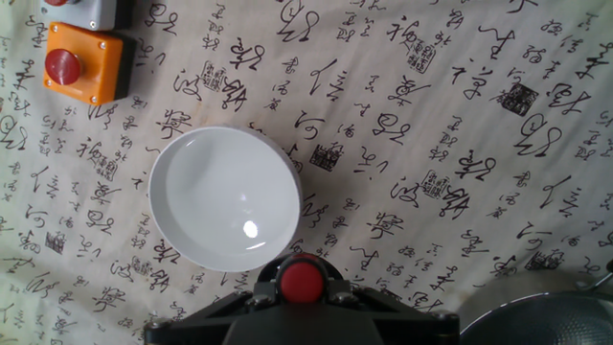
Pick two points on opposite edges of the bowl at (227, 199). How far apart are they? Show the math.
Real span ≈ 17.8 cm
Opposite edges: (225, 126), (225, 271)
Apparent span = 271 - 126 = 145 px
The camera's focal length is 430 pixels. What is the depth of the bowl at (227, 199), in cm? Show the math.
Distance = focal length * real span / apparent span = 430 * 17.8 / 145 = 52.8 cm
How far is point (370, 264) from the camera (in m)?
0.586
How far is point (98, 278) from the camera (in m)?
0.664
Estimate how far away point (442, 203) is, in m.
0.543
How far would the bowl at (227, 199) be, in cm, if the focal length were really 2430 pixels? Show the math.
Distance = focal length * real span / apparent span = 2430 * 17.8 / 145 = 298.3 cm
